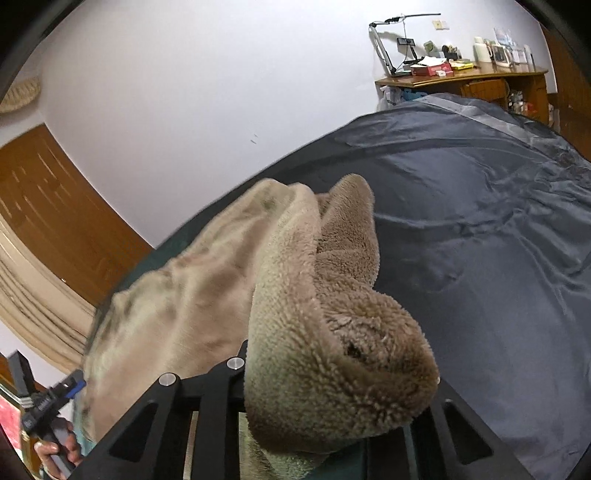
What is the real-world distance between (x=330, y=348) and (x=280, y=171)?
375 mm

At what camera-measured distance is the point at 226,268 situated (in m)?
0.196

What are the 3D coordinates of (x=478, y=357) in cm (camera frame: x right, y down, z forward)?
(10.4, 5.8, 9.3)

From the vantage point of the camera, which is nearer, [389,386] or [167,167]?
[389,386]

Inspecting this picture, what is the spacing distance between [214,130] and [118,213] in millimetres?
1094

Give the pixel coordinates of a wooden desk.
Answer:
(462,79)

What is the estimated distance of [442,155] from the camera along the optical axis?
0.211 metres

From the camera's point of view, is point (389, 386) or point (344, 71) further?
point (344, 71)

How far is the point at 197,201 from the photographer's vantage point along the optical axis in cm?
150.8

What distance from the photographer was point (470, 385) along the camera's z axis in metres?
0.086

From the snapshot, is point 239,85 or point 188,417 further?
point 239,85

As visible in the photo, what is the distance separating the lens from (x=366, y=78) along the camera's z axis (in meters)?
1.080

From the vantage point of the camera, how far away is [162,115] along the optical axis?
1040 mm

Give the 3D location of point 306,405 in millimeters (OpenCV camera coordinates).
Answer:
(2, 42, 55)

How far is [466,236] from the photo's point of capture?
14.3 cm

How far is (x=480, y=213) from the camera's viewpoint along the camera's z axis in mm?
145

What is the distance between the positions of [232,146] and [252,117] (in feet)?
0.729

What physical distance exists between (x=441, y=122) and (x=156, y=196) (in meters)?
1.751
